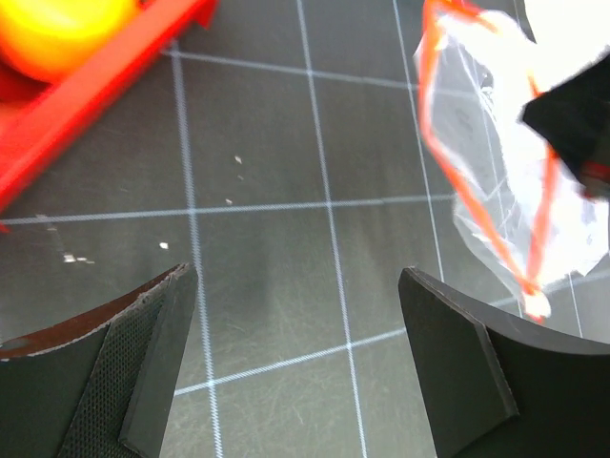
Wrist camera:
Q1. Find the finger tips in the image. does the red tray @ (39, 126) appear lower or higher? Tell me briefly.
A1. In the image, the red tray @ (39, 126) appears higher than the finger tips.

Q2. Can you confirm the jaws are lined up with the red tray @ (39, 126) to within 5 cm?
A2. nope

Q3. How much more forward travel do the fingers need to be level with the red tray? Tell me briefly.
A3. 3.7 cm or so.

